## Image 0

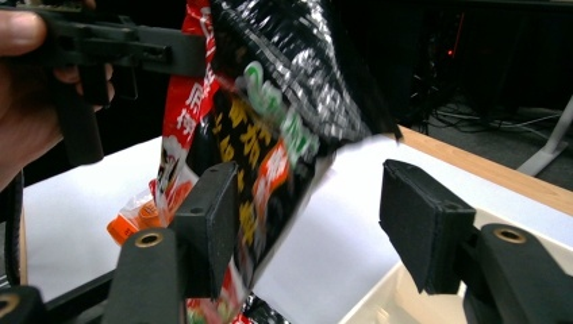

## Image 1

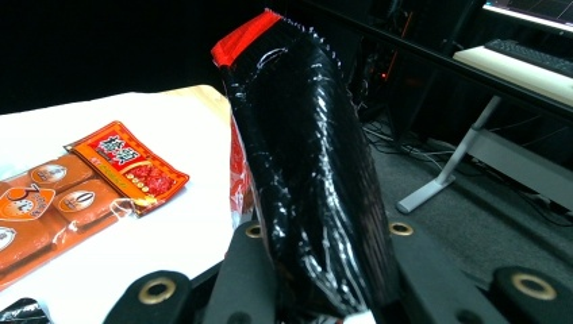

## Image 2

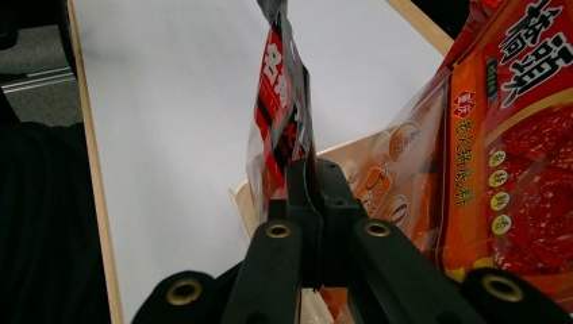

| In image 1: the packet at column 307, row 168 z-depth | 62 mm |
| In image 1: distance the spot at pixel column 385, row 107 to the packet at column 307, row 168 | 2156 mm |
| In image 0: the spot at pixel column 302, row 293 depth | 283 mm |
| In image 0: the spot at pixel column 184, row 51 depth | 168 mm |
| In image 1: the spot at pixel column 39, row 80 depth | 907 mm |
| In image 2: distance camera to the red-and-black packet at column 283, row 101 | 115 mm |
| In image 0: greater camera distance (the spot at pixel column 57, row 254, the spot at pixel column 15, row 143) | the spot at pixel column 57, row 254 |
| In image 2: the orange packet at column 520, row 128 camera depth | 130 mm |
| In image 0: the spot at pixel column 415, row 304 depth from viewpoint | 242 mm |
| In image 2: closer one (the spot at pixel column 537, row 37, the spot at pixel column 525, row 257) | the spot at pixel column 525, row 257 |
